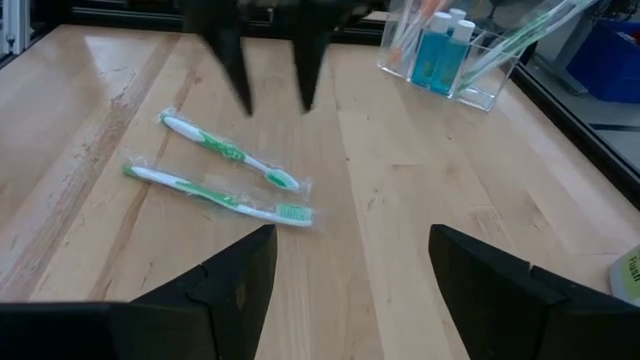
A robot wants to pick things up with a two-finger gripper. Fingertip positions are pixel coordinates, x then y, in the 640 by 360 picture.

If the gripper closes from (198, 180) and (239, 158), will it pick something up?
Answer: No

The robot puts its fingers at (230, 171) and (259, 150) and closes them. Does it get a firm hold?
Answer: No

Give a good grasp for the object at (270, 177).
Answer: [[260, 188], [285, 167]]

